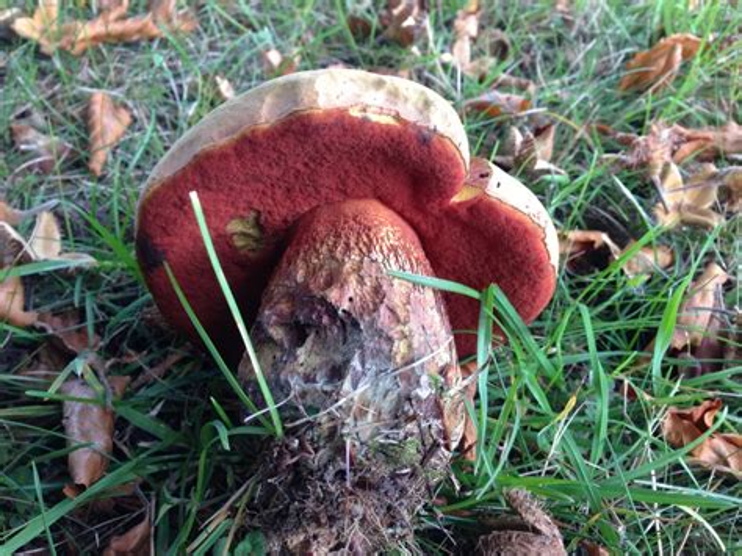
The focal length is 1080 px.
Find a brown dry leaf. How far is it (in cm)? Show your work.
Location: (90, 429)
Edges: (83, 486), (86, 382)
Size in pixels = sqrt((86 - 83)^2 + (486 - 382)^2) = 104 px
Actual size: about 3.7 cm
Distance from the camera = focal length * actual size / size in pixels = 1080 * 3.7 / 104 = 38.4 cm
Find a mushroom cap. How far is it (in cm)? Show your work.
Location: (334, 166)
Edges: (143, 191), (540, 204)
Size in pixels = sqrt((540 - 143)^2 + (204 - 191)^2) = 397 px
Actual size: about 13.3 cm
Distance from the camera = focal length * actual size / size in pixels = 1080 * 13.3 / 397 = 36.2 cm
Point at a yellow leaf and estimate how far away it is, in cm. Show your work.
Location: (104, 129)
Edges: (97, 174), (108, 96)
Size in pixels = sqrt((108 - 97)^2 + (174 - 96)^2) = 79 px
Actual size: about 3.6 cm
Distance from the camera = focal length * actual size / size in pixels = 1080 * 3.6 / 79 = 49.2 cm
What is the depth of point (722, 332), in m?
0.429
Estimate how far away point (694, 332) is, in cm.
42.4
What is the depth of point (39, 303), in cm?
43.3
